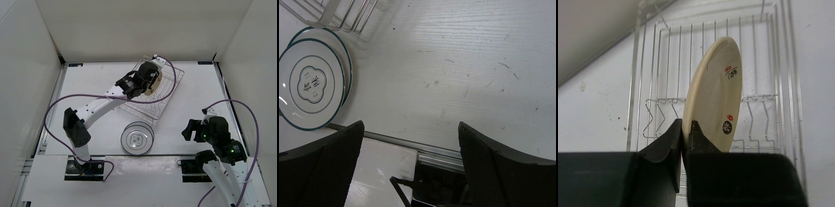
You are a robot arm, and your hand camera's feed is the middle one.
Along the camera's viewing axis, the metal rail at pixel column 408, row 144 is 30 centimetres out.
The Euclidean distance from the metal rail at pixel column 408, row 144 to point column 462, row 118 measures 10 centimetres.
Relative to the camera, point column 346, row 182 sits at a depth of 11 centimetres.
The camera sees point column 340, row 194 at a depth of 10 centimetres.
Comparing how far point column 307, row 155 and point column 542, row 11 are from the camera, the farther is point column 542, row 11.
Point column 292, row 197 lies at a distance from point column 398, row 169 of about 25 centimetres.
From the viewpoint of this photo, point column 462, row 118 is 27 centimetres away.
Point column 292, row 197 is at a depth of 7 centimetres.
